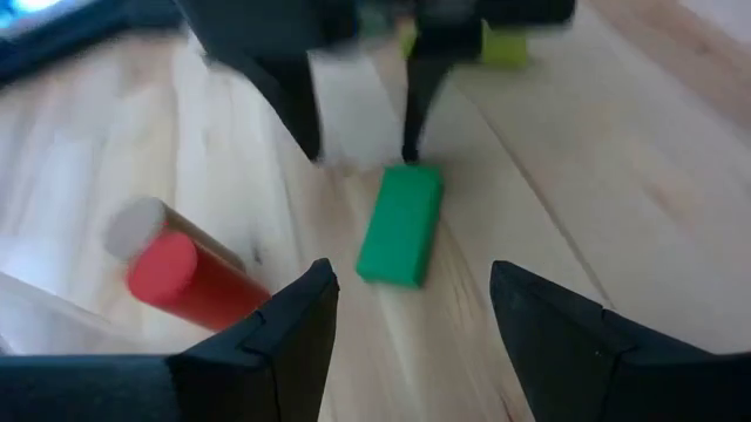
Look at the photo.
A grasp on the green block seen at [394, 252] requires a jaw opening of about 30 millimetres.
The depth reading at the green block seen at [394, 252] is 174 millimetres.
